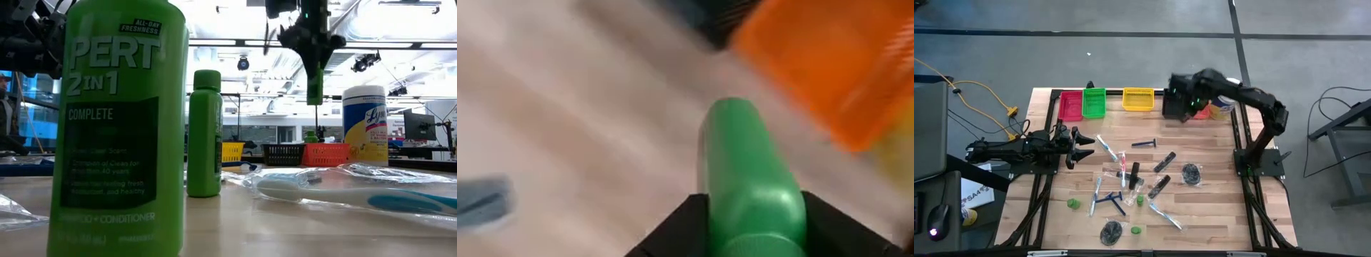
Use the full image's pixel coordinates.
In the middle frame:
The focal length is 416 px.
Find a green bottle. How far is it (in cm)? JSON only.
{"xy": [754, 225], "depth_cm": 8.3}
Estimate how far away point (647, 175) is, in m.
0.31
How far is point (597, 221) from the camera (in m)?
0.31
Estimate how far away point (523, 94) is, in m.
0.28
